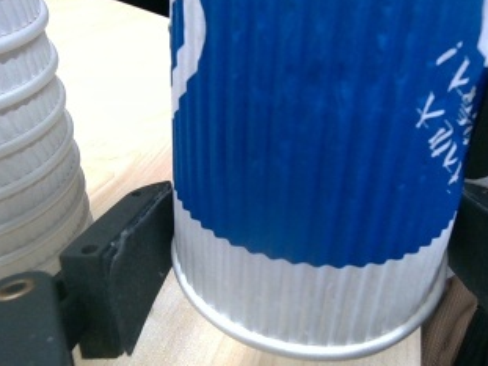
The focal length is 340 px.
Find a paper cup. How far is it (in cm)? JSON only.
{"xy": [330, 79], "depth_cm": 5.1}
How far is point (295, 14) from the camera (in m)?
0.048
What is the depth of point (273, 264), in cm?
6.8
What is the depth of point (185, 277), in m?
0.080
